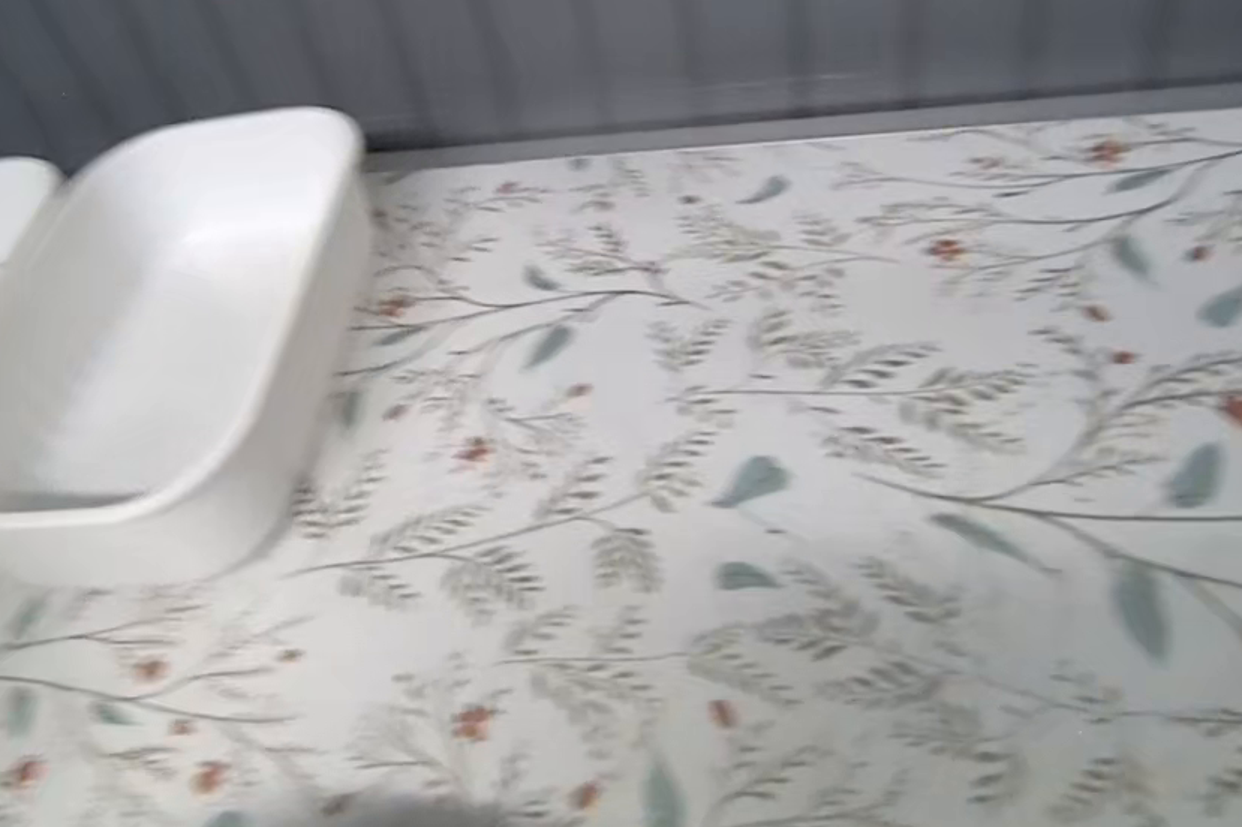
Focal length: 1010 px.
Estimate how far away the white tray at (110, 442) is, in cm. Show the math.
Physical size ≈ 24.8 cm
Opposite edges: (42, 582), (284, 110)
Size in pixels = √((284 - 42)² + (582 - 110)²) = 530 px
Distance from the camera = focal length × physical size / size in pixels = 1010 × 24.8 / 530 = 47.3 cm
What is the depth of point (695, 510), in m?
0.384
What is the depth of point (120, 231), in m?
0.544
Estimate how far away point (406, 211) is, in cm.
55.8
